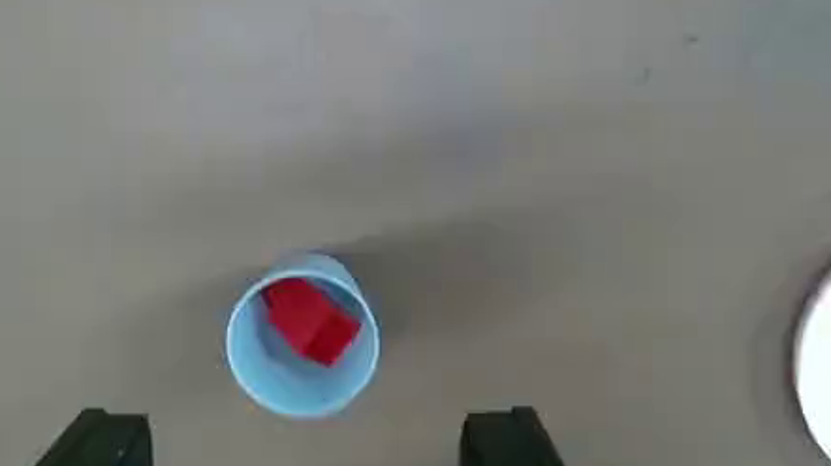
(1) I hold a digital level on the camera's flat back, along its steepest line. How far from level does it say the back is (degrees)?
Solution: 13
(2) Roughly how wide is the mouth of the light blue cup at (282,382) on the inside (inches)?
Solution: 2.8
